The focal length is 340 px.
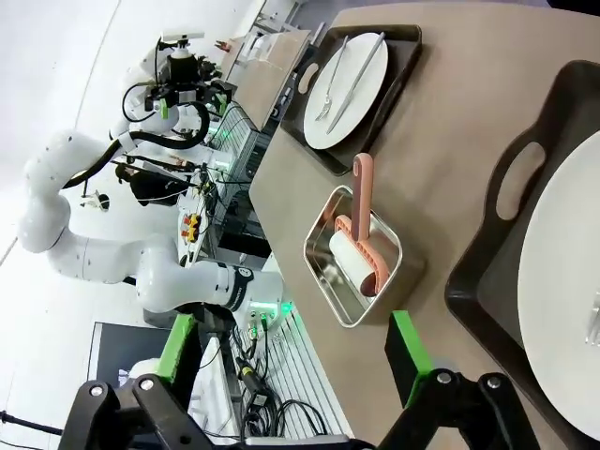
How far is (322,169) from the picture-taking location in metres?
0.649

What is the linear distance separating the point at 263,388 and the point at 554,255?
0.803 m

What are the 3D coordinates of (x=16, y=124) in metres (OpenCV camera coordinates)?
(-3.630, -1.362, 3.086)

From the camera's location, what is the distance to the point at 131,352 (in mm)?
1051

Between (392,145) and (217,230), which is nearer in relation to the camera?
(392,145)

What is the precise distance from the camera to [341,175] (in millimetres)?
582

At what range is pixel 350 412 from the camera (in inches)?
16.17

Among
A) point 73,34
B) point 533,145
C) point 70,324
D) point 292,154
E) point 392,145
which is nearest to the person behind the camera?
point 533,145

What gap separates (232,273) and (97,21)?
396.3 centimetres

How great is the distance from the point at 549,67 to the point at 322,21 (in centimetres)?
364.8

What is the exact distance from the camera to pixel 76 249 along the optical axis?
2.219 ft

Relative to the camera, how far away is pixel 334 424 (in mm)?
629

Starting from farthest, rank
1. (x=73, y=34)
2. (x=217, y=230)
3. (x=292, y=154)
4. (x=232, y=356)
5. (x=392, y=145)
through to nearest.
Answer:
1. (x=73, y=34)
2. (x=217, y=230)
3. (x=232, y=356)
4. (x=292, y=154)
5. (x=392, y=145)

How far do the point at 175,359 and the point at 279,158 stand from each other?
77.4cm

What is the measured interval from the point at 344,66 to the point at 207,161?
1.336m

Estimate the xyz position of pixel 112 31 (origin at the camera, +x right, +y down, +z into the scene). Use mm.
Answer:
(-2257, -2380, 3122)

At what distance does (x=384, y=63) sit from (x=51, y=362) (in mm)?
2956

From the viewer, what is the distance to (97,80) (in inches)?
134.51

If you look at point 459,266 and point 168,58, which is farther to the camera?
point 168,58

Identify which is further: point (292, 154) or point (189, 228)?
point (189, 228)

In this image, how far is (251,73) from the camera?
7.413ft

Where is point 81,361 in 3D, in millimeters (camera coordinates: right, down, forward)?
(-1805, 1068, 2241)

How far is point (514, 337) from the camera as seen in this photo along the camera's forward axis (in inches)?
10.32
